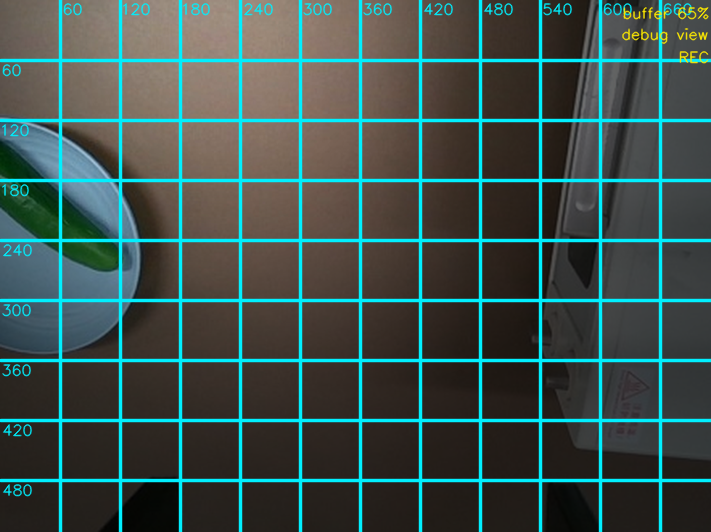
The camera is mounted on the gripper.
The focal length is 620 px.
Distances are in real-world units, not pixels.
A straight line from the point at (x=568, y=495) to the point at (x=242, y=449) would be 59.1 centimetres long.
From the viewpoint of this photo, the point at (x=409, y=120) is 54.8 centimetres away.
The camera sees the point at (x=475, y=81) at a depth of 53.0 centimetres.
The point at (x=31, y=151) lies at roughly 58.8 centimetres from the camera.
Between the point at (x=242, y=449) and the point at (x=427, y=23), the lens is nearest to the point at (x=427, y=23).
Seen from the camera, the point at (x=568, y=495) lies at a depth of 12.2 centimetres.
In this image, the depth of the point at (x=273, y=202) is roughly 58.5 centimetres.
